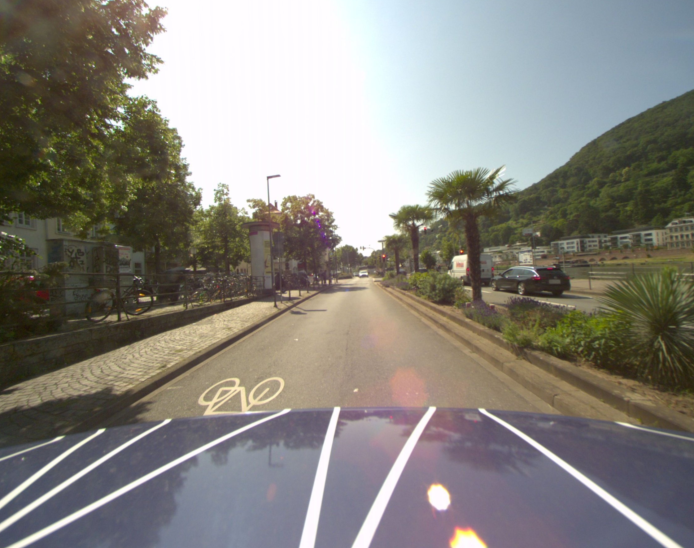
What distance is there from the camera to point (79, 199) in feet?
31.1

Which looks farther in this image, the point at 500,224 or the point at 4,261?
the point at 500,224

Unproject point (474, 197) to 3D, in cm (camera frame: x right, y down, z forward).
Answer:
(326, -198, 735)

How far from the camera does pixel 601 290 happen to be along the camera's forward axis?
50.7 feet

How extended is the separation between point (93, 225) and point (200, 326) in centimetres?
1110

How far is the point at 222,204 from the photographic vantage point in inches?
943

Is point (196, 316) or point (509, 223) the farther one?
point (196, 316)

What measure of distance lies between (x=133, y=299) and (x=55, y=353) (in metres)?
2.41

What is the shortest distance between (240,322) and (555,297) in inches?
580

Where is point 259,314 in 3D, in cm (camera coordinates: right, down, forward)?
(-314, 144, 997)

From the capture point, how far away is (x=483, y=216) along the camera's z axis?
23.9 ft

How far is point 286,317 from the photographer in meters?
10.2

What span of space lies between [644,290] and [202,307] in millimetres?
10947

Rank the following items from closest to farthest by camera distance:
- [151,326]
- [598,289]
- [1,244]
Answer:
[1,244]
[151,326]
[598,289]

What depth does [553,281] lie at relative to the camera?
1329 cm

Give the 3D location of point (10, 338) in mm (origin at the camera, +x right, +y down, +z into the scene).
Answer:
(-5434, 1040, 4373)

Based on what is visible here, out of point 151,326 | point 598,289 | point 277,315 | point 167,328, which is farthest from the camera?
point 598,289

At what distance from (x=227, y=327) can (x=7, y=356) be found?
436 cm

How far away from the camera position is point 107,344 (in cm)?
539

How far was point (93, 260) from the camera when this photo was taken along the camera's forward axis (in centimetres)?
804

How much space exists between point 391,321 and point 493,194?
452 centimetres

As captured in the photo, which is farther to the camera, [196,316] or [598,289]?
[598,289]

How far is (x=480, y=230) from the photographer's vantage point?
8.18 meters
